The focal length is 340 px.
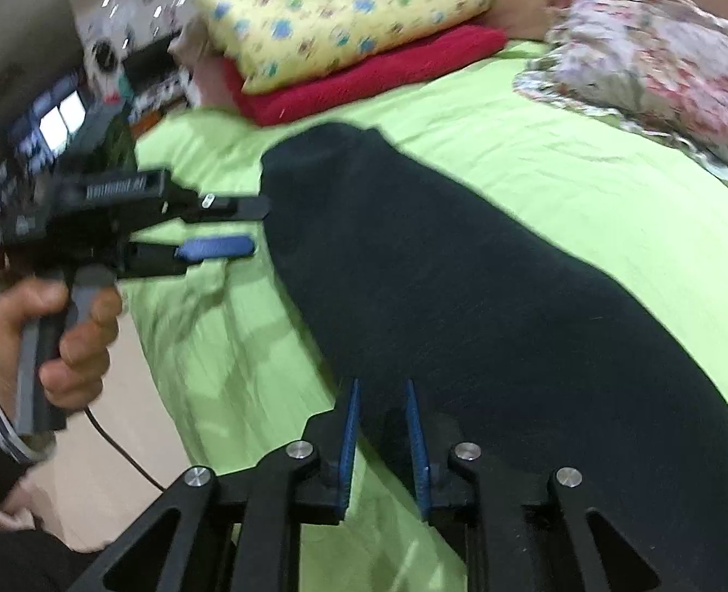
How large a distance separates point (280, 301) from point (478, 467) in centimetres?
18.5

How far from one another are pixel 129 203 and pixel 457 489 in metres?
0.180

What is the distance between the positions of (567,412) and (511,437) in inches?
1.12

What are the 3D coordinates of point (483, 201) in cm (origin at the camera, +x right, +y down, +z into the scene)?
(7.7, -6.1, 20.0)

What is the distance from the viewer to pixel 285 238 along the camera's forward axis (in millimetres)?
234

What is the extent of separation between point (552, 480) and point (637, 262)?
0.196m

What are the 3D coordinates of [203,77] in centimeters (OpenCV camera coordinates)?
(-32.7, -43.3, 50.9)

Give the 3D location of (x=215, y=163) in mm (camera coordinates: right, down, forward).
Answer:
(-193, -171, 381)

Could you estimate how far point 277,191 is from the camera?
255mm

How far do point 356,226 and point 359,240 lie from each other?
0.013 metres

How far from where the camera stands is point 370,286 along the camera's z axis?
7.27 inches

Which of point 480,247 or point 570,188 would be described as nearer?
point 480,247

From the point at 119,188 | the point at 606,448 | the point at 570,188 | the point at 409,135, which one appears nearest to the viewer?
the point at 606,448

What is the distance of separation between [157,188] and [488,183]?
0.241 m

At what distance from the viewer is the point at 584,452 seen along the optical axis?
0.110 meters

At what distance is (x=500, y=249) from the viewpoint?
0.567ft

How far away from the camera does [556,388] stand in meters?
0.128

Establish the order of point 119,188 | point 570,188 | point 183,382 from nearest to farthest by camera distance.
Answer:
point 119,188
point 183,382
point 570,188

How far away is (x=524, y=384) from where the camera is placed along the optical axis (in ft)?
0.435

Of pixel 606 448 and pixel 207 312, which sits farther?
pixel 207 312

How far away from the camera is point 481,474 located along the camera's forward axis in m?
0.066

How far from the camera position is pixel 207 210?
0.178 meters

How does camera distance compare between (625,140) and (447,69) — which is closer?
(625,140)
